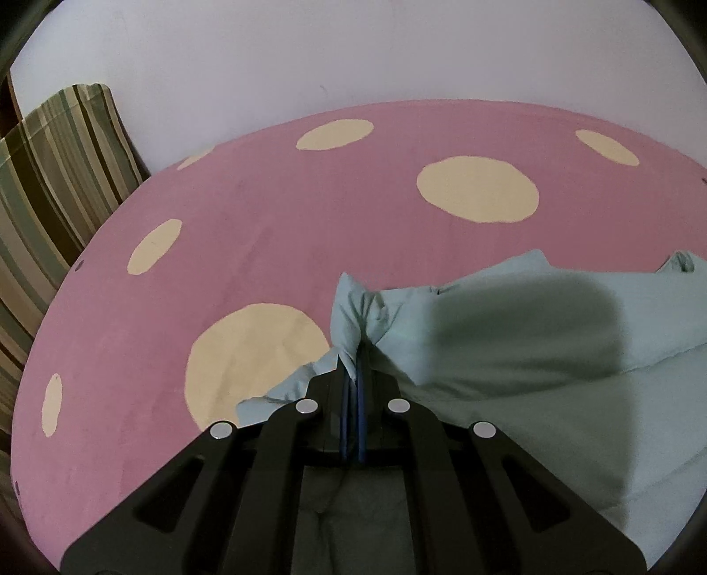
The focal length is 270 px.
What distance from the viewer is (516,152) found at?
0.718 feet

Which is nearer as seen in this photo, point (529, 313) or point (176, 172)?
point (529, 313)

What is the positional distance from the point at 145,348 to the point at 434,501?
8.84 inches

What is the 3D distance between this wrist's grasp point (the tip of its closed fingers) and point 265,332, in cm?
5.7

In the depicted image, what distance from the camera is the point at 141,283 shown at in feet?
0.746

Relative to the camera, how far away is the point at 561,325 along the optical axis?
9.6cm

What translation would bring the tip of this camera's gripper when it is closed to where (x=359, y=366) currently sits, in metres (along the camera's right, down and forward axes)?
(0.003, -0.006, -0.034)

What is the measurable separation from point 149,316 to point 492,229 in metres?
0.287

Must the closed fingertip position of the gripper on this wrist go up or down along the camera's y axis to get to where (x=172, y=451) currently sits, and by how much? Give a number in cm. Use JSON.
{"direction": "down", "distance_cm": 6.2}

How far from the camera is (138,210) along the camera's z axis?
1.324ft

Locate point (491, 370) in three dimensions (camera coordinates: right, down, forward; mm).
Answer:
(58, 35, 99)

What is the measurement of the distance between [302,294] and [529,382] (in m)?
0.134

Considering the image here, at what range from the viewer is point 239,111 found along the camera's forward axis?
45.3 cm

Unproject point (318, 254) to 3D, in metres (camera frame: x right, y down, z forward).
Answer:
(-0.024, -0.023, 0.184)

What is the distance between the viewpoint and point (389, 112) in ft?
1.122

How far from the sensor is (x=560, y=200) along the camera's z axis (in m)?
0.167

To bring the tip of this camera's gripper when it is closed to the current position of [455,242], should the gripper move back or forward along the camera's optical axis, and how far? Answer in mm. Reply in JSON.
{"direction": "forward", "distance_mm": 34}

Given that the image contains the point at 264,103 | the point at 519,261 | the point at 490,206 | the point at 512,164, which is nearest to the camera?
the point at 519,261

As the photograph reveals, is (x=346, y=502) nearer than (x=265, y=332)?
Yes

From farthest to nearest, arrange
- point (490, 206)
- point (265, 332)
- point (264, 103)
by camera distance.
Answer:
point (264, 103)
point (490, 206)
point (265, 332)

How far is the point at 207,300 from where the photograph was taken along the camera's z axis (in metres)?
0.182

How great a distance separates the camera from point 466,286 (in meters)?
0.117

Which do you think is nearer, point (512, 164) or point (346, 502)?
point (346, 502)

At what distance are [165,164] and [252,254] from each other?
0.686m

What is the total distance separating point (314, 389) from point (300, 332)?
0.065 meters

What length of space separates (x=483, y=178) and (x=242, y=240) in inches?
8.53

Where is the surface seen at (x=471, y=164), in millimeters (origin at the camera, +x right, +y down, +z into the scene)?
(110, -115, 216)
